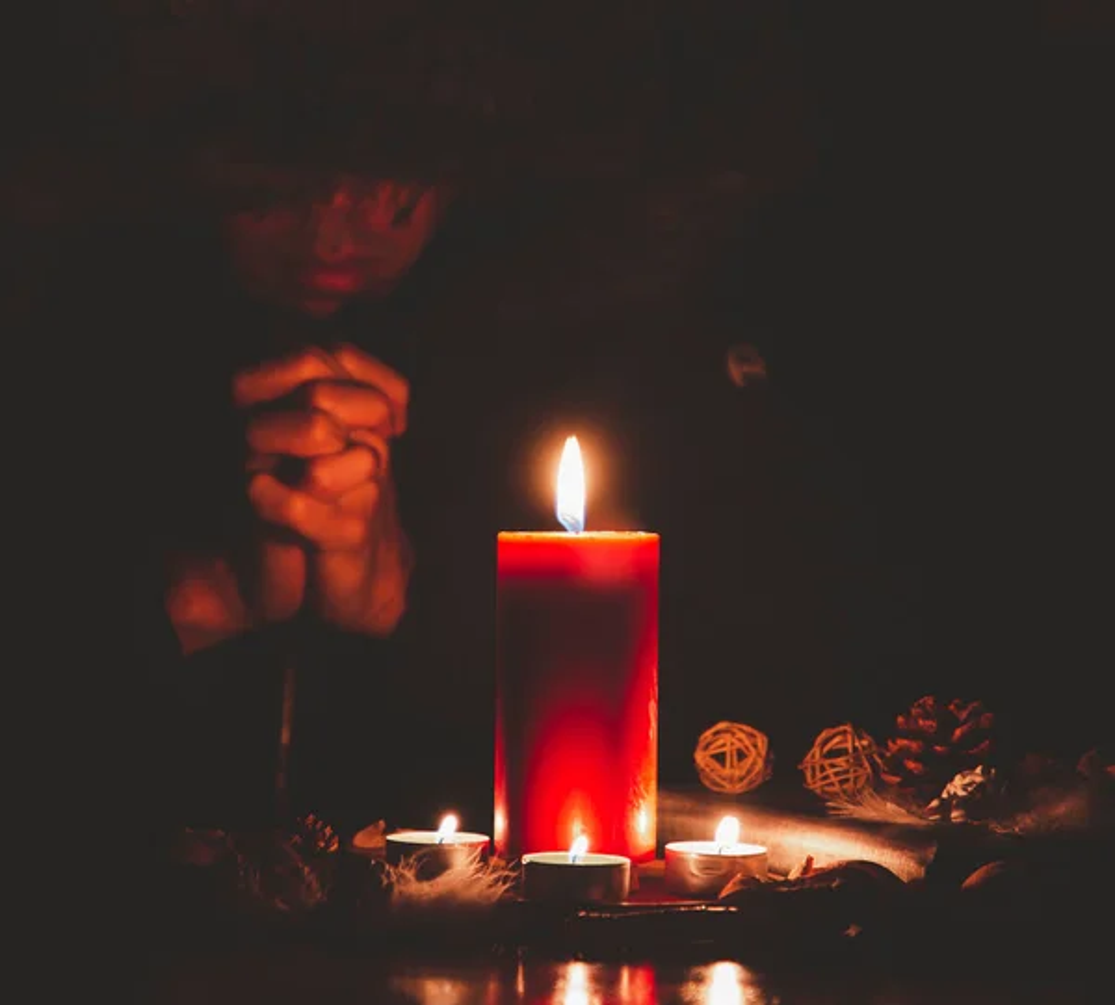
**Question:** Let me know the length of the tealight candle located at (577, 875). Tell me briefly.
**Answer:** Looks like 3.7 cm.

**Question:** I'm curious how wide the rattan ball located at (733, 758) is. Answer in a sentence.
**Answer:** I'd estimate 3.3 cm.

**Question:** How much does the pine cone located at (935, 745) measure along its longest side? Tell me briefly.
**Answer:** Around 5.2 cm long.

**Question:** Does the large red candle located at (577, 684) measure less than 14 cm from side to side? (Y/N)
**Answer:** Y.

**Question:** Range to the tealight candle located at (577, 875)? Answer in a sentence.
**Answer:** The camera is 93.6 cm from the tealight candle located at (577, 875).

